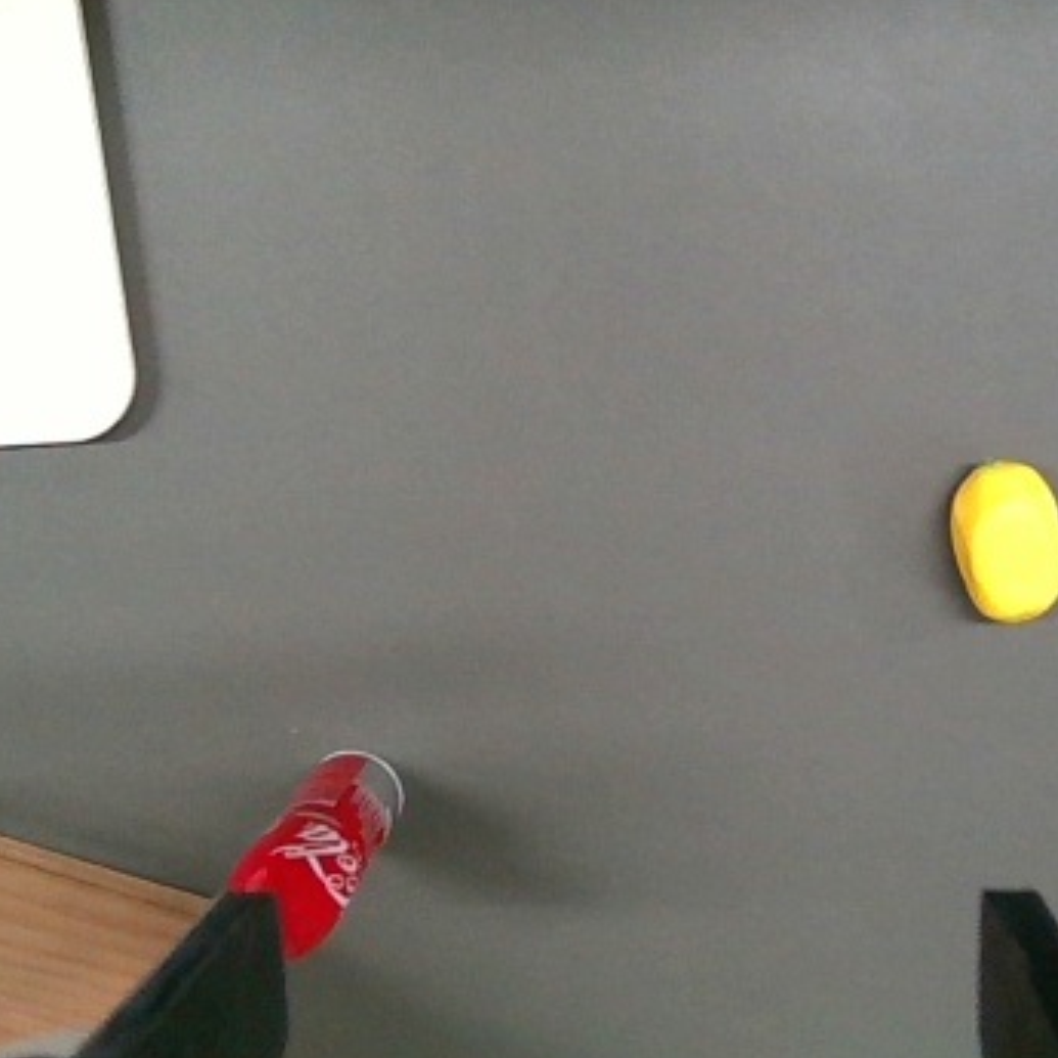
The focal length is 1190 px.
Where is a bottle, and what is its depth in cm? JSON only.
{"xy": [314, 860], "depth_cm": 53.9}
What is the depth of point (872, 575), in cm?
61.7
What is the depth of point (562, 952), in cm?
66.5
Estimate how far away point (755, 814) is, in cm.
64.7
